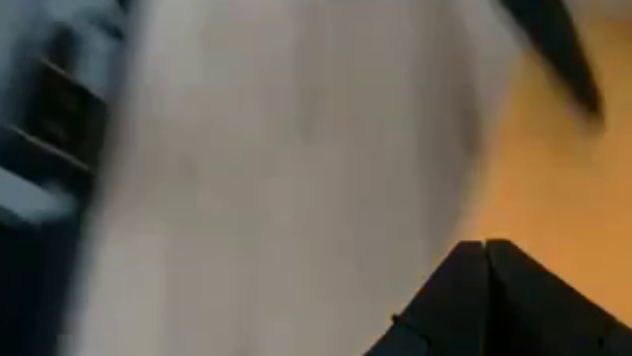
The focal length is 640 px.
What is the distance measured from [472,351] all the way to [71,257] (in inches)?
10.71

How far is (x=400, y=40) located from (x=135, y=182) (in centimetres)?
13.9

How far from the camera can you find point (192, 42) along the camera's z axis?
34.1 centimetres

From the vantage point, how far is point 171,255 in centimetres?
27.3

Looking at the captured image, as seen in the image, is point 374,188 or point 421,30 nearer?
point 374,188

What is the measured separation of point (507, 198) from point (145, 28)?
252 millimetres

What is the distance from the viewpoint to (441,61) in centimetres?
24.4

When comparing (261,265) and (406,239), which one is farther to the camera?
(261,265)

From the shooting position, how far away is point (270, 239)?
9.78 inches

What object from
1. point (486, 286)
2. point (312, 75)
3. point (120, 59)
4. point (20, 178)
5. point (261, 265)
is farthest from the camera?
point (120, 59)

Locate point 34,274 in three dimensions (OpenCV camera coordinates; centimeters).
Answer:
(-12.8, 4.4, 31.8)

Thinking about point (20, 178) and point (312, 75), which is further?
point (20, 178)

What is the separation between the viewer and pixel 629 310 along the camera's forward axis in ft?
0.509

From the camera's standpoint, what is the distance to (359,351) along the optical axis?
0.206 m

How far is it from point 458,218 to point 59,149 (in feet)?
0.620

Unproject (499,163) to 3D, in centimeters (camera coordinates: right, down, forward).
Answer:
(6.0, -0.5, 20.2)

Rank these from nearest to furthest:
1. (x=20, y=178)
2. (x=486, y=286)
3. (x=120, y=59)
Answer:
(x=486, y=286)
(x=20, y=178)
(x=120, y=59)

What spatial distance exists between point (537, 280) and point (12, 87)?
27.4cm

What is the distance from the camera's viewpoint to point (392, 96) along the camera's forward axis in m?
0.249

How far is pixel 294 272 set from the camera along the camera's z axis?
23.5 centimetres

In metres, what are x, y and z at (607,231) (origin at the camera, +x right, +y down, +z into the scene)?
(0.082, 0.015, 0.169)

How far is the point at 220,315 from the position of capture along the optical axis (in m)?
0.244

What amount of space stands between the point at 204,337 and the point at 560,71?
160mm
